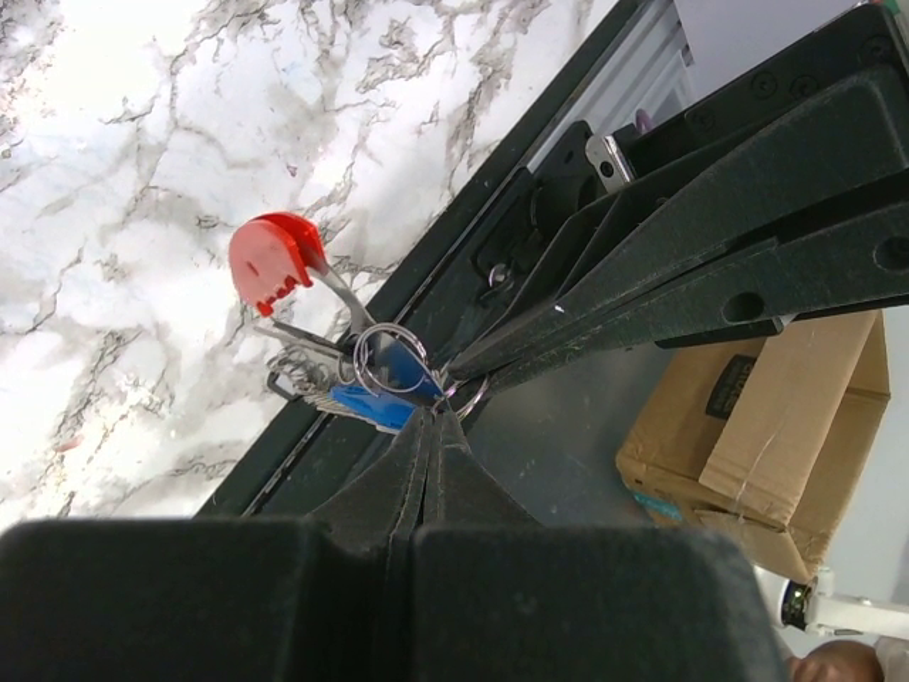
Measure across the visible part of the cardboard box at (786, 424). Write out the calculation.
Physical size ≈ 26.3 cm
Edge pixels: (667, 373), (865, 459)
Size in the image = √((865 - 667)² + (459 - 373)²) = 216 px
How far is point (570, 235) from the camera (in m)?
0.192
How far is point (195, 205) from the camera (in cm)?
34.6
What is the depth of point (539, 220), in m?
0.517
